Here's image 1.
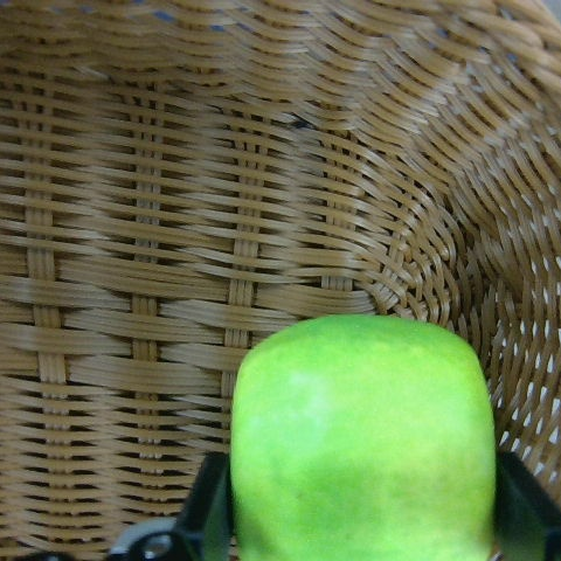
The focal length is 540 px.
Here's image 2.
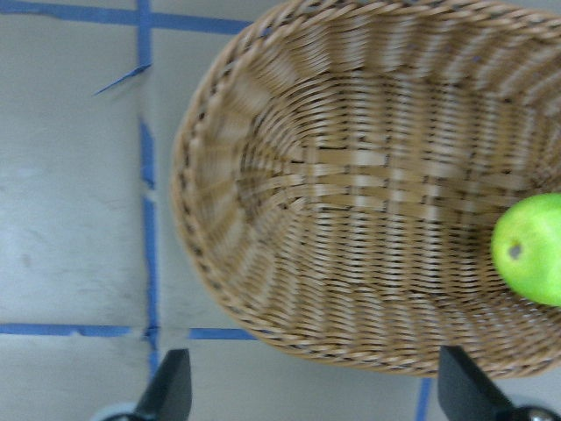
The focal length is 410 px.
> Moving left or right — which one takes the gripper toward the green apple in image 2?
right
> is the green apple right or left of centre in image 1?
right
